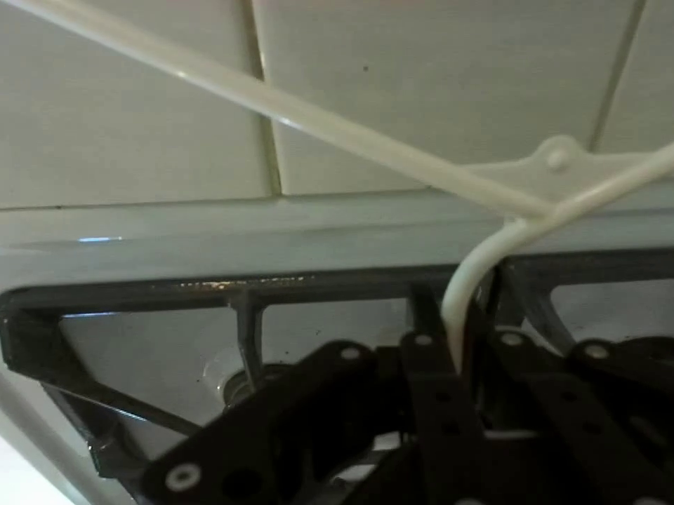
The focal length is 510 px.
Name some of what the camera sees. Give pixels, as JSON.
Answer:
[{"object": "hanger", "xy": [389, 152]}]

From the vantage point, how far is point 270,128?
0.173 meters

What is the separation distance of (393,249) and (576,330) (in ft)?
0.411

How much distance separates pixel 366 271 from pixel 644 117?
119mm

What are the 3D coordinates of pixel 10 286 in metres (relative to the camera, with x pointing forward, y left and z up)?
(0.228, 0.142, -0.015)

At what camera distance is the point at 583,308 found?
0.849 ft

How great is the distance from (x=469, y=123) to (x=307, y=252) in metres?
0.084

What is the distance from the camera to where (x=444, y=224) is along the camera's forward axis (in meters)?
0.207

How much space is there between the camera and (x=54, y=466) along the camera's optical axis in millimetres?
336

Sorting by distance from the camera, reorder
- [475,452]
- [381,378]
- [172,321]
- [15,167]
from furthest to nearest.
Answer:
[172,321] → [15,167] → [381,378] → [475,452]

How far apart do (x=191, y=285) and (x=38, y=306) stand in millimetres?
67

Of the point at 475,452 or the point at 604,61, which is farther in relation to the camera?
the point at 604,61

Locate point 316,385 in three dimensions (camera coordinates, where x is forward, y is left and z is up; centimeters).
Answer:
(10.8, 0.4, -2.8)

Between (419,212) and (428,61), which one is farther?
(419,212)

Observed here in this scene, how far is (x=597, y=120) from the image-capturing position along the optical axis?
173 millimetres

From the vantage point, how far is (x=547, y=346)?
0.809 feet

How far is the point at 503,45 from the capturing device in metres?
0.155

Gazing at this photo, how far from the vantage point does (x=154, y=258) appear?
21.8 cm
